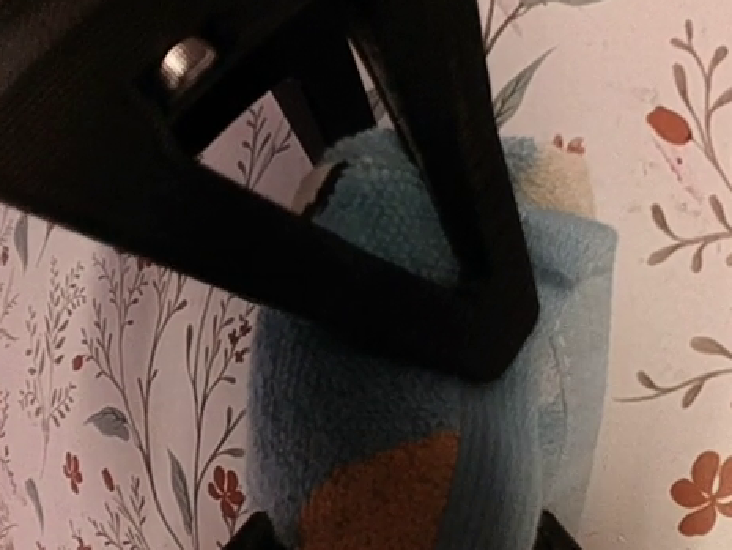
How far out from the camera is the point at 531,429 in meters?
0.081

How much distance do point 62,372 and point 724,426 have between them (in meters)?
0.235

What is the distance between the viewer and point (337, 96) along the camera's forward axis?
0.092m

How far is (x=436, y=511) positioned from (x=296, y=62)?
0.248ft

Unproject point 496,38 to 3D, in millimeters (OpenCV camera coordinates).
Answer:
(32, -60, 124)

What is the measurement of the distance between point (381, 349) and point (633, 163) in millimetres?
74

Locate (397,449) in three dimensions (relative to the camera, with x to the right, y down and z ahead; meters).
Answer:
(0.004, 0.025, 0.073)

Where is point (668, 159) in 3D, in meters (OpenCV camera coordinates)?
(0.065, -0.025, 0.101)

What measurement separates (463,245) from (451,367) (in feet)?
0.057

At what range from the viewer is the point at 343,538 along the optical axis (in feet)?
0.237

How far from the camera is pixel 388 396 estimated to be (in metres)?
0.074

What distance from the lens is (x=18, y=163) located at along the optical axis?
39mm

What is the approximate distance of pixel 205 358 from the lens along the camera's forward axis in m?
0.160

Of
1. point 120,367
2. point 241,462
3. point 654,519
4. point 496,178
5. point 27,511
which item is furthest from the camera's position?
point 27,511

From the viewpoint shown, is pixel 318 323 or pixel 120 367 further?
pixel 120 367

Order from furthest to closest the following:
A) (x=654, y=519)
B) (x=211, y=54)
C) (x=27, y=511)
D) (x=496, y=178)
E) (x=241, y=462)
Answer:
(x=27, y=511) > (x=241, y=462) > (x=654, y=519) > (x=496, y=178) > (x=211, y=54)

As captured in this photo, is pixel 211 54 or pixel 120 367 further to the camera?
pixel 120 367

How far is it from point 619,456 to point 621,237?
0.047m

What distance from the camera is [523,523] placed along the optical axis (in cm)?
7.3

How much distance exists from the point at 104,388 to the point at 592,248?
0.176 metres

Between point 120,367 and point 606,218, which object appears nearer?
point 606,218

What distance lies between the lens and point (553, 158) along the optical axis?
114mm

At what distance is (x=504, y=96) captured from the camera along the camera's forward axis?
121 millimetres
